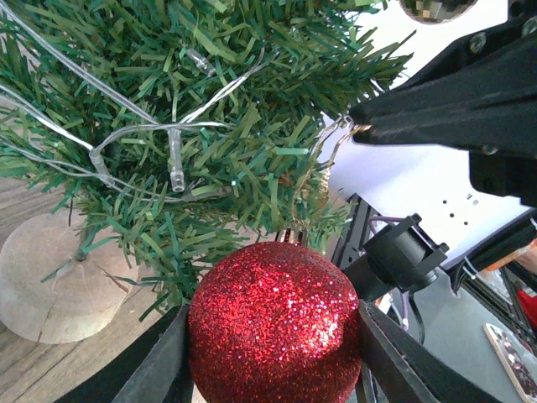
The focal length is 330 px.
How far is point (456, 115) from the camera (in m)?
0.097
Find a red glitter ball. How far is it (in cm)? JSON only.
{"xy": [273, 315], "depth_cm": 7.2}
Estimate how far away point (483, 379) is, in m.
0.556
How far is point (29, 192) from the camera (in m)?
0.318
